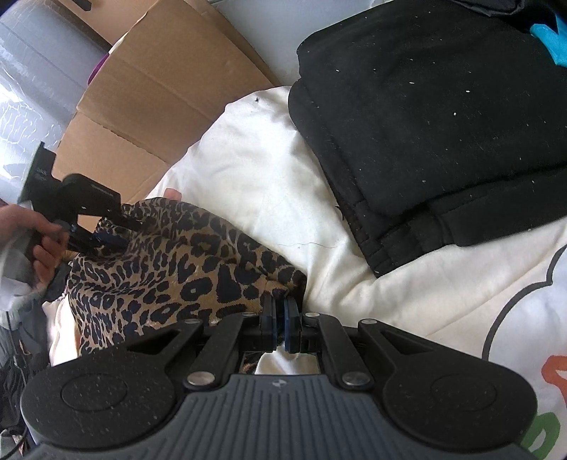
the spot at pixel [428, 438] camera depth - 3cm
the spot at pixel [275, 142] z-depth - 23cm
depth at the spot at pixel [370, 280] - 14cm
the spot at pixel [419, 217] depth from viewpoint - 13cm
the spot at pixel [442, 315] distance from viewpoint - 11cm
camera range to the spot at pixel [144, 343] - 7cm
